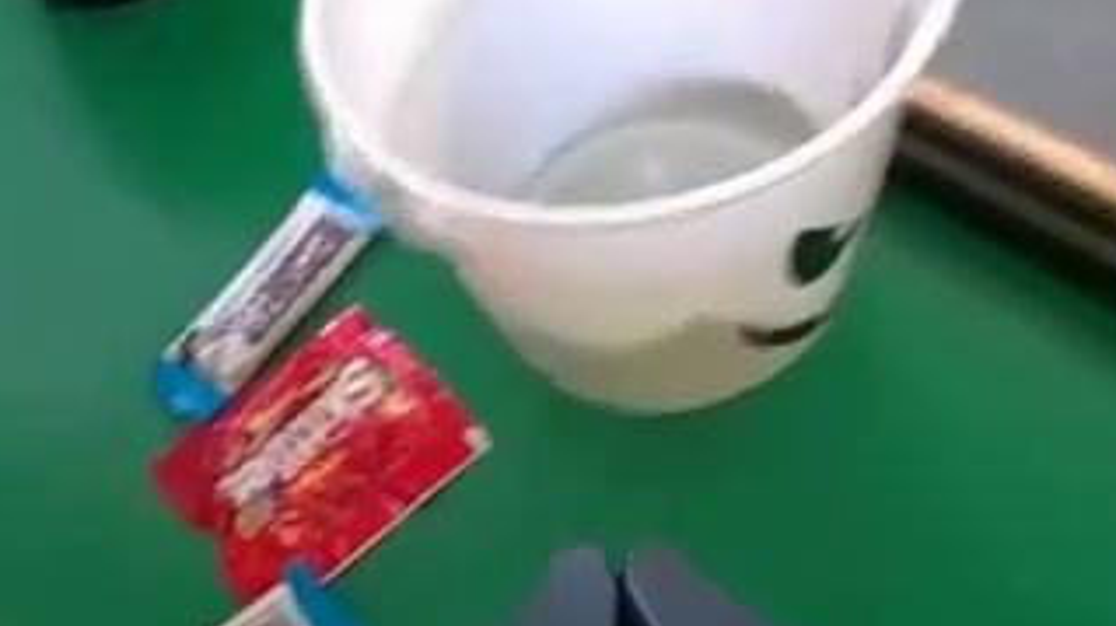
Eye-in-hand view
How broad is the red wrapper at <348, 431> in millimeters? Just the number.
79

